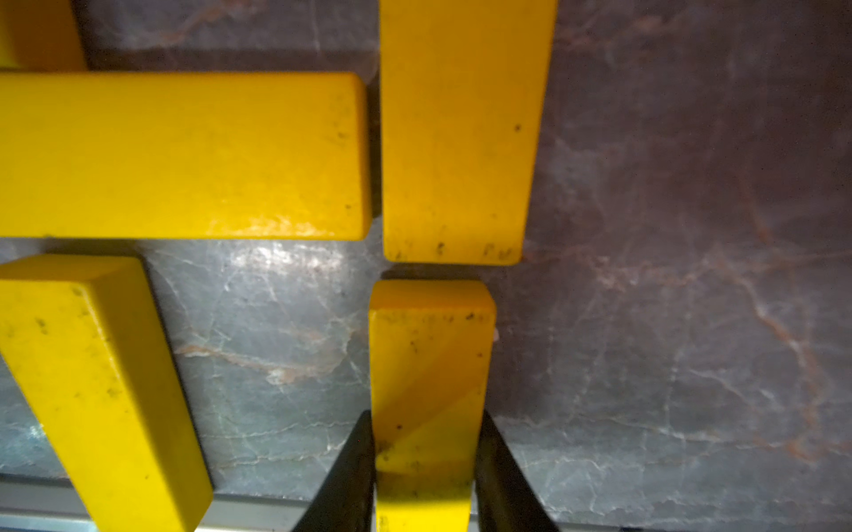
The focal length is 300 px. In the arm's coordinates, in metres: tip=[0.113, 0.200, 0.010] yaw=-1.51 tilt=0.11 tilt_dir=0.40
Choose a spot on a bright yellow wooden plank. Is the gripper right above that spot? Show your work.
Bright yellow wooden plank: at (134, 156)
Spot straight below the gripper: (423, 430)
Gap right in the image ≈ -0.056 m
Gap up in the image ≈ 0.078 m
Image right, in the arm's axes = (cos(yaw), sin(yaw)) = (cos(-1.51), sin(-1.51)) = (0.061, -0.998)
Image up, in the arm's axes = (-sin(yaw), cos(yaw)) = (0.998, 0.061)
Move = gap right * image right + gap up * image up = -0.056 * (0.061, -0.998) + 0.078 * (0.998, 0.061) = (0.074, 0.061) m
Goal = tip + move = (0.113, 0.200) + (0.074, 0.061) = (0.187, 0.261) m
Distance to move = sqrt(0.074^2 + 0.061^2) = 0.096 m
Lined up (within 0.02 m)? 0.096 >= 0.02, so no
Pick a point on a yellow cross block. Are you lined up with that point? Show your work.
Yellow cross block: at (430, 318)
Spot straight below the gripper: (423, 430)
Gap right in the image ≈ 0.002 m
Gap up in the image ≈ 0.044 m
Image right, in the arm's axes = (cos(yaw), sin(yaw)) = (cos(-1.51), sin(-1.51)) = (0.061, -0.998)
Image up, in the arm's axes = (-sin(yaw), cos(yaw)) = (0.998, 0.061)
Move = gap right * image right + gap up * image up = 0.002 * (0.061, -0.998) + 0.044 * (0.998, 0.061) = (0.044, 0.001) m
Goal = tip + move = (0.113, 0.200) + (0.044, 0.001) = (0.157, 0.201) m
Distance to move = sqrt(0.044^2 + 0.001^2) = 0.044 m
Lined up (within 0.02 m)? 0.044 >= 0.02, so no
